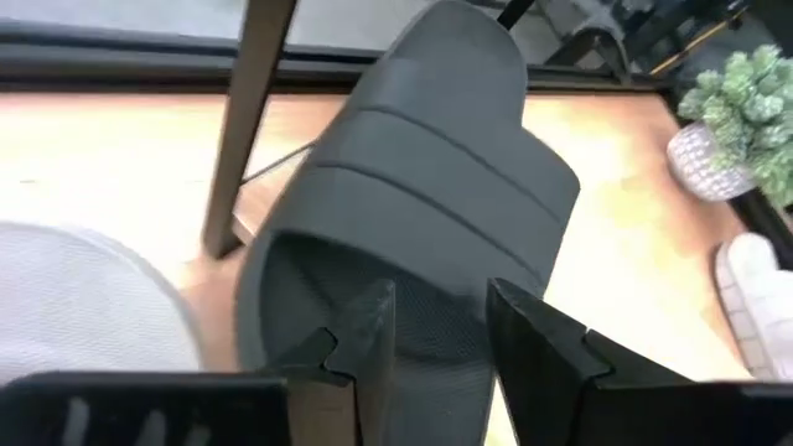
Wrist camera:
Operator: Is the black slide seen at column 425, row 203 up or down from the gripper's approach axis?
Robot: up
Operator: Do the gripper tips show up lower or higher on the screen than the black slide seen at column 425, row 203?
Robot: lower
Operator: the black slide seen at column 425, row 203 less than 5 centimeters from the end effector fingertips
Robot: yes
